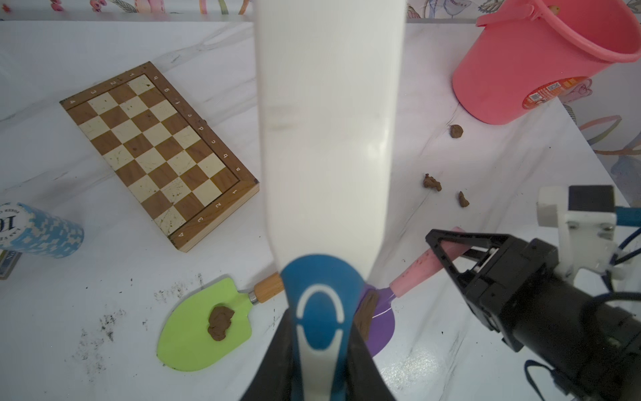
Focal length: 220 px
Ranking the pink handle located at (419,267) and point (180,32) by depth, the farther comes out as point (180,32).
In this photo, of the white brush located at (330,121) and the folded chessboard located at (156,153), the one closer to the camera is the white brush.
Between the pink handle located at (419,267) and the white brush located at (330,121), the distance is 25 cm.
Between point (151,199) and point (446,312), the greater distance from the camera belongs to point (446,312).
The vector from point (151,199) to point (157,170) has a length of 4 cm.
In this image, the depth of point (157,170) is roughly 28 cm.
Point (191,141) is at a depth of 30 cm.
